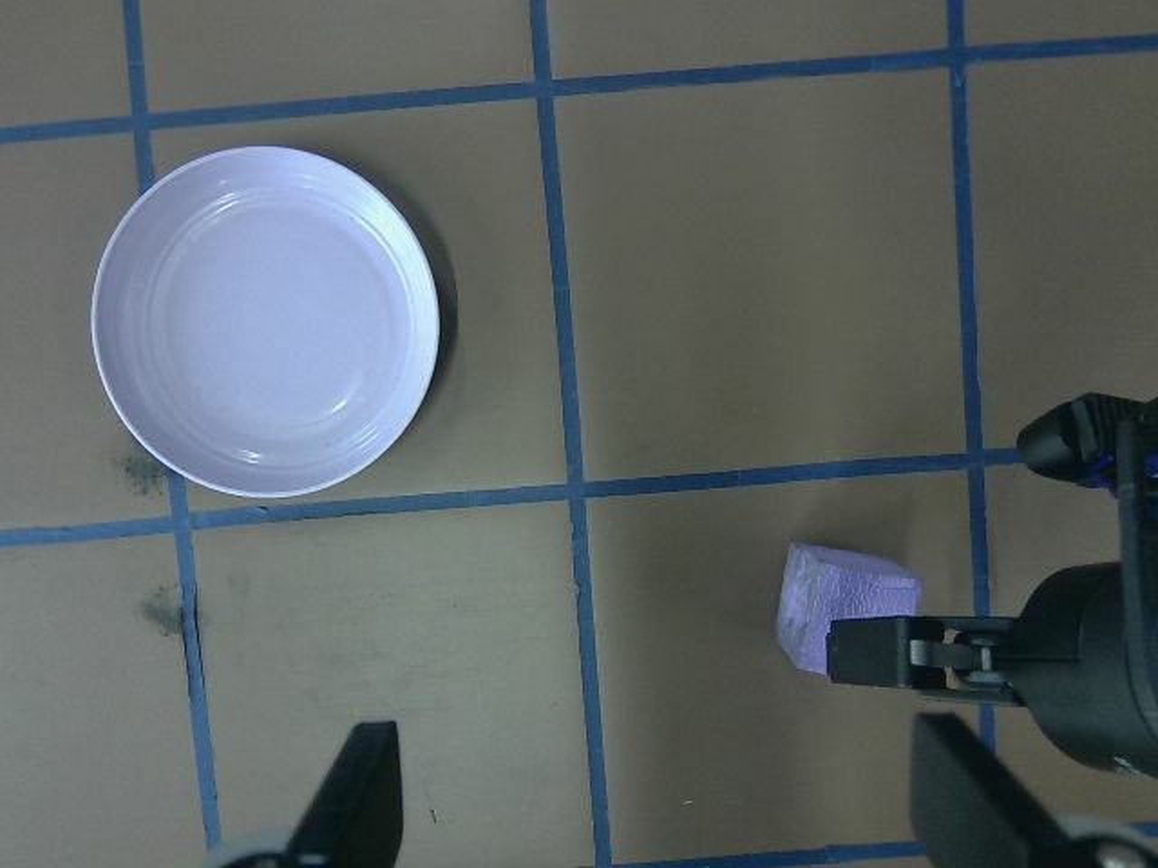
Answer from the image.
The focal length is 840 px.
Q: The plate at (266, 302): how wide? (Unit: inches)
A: For the plate at (266, 302), the width is 7.8 in.
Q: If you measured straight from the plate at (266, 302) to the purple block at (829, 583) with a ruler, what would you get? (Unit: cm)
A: The distance from the plate at (266, 302) to the purple block at (829, 583) is 35.9 cm.
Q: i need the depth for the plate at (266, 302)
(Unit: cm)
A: The estimated depth of the plate at (266, 302) from the camera is 49.6 cm.
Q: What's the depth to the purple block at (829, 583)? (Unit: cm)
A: From the lens, the purple block at (829, 583) is about 44.3 cm away.
